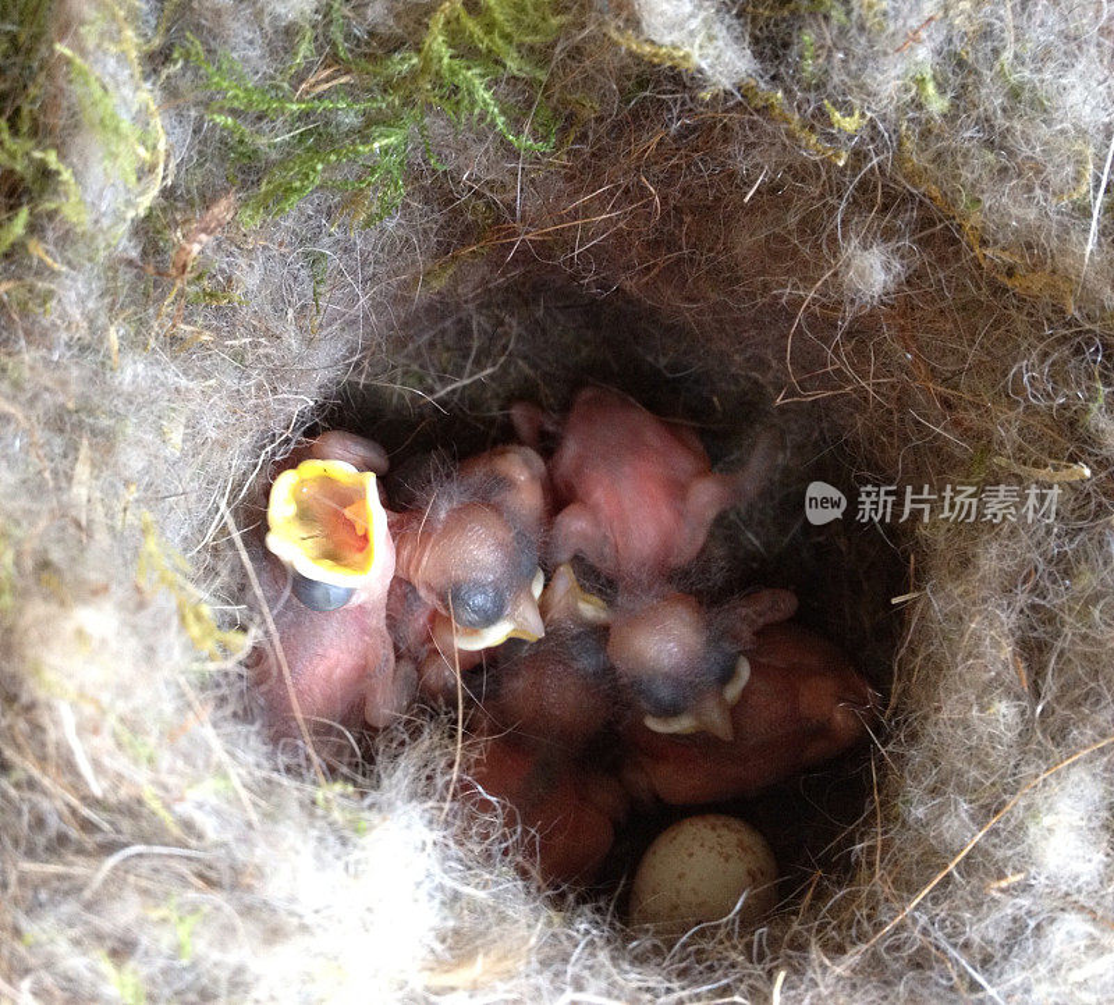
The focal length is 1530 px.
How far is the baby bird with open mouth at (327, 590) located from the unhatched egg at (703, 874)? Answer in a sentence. distance from the baby bird with open mouth at (327, 590) to the unhatched egg at (703, 874) is roughly 38 mm
